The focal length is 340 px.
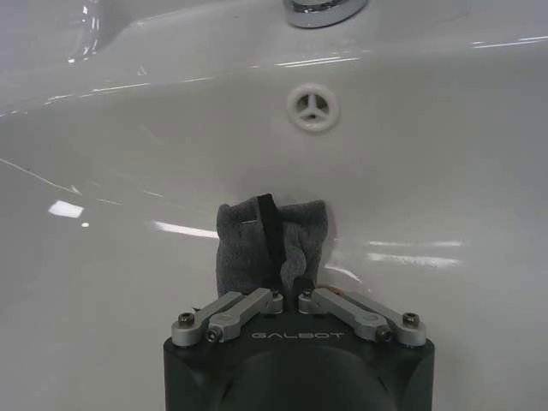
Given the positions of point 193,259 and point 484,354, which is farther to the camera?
point 193,259

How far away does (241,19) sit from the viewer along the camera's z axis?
201 mm

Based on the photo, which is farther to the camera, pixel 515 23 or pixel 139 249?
pixel 139 249

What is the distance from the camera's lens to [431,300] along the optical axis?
0.176m

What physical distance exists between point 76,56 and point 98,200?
0.110 m

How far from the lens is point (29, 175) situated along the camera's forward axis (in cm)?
25.4

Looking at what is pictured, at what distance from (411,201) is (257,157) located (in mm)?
94

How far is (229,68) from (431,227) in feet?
0.455

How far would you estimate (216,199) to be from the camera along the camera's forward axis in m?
0.236

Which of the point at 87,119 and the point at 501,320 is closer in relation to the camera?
the point at 501,320

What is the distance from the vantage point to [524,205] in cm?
16.0

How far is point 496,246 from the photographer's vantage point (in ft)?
0.543

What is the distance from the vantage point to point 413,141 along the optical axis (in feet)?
0.549

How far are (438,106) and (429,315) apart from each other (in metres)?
0.107

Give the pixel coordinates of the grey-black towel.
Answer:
(248, 248)

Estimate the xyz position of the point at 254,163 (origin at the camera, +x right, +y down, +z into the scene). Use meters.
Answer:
(-0.009, -0.028, 0.211)

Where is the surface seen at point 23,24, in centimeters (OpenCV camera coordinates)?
(-20.0, -14.9, 26.9)

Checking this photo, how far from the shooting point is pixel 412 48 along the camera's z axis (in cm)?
14.6
